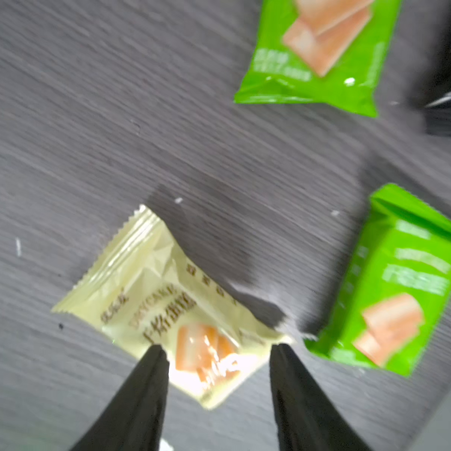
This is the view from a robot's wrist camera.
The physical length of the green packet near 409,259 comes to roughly 0.072 m.
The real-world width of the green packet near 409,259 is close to 0.047 m.
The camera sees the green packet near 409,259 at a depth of 0.106 m.
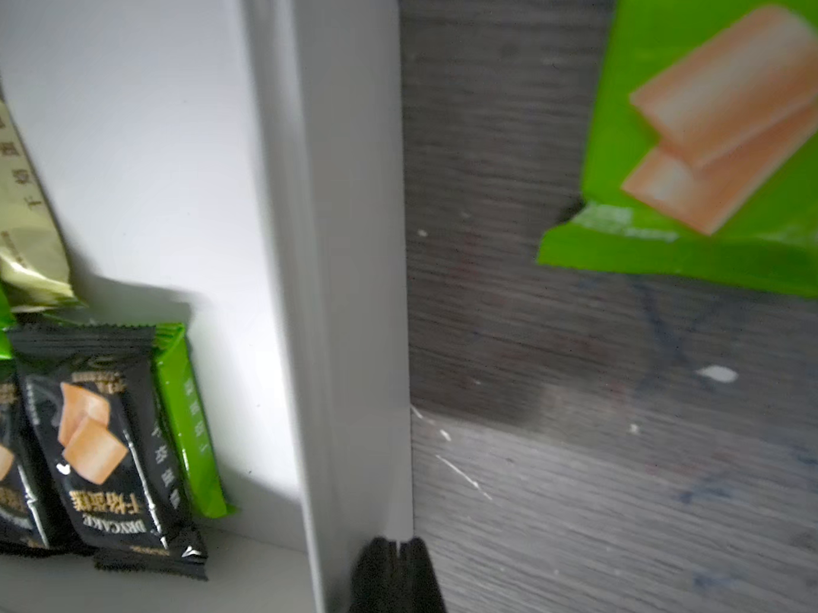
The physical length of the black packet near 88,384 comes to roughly 0.087 m.
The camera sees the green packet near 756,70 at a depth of 0.064 m.
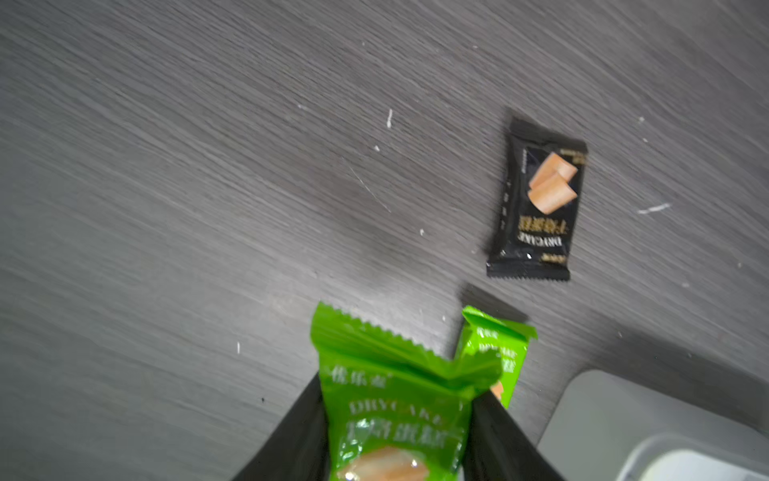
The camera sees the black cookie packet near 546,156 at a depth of 0.157 m.
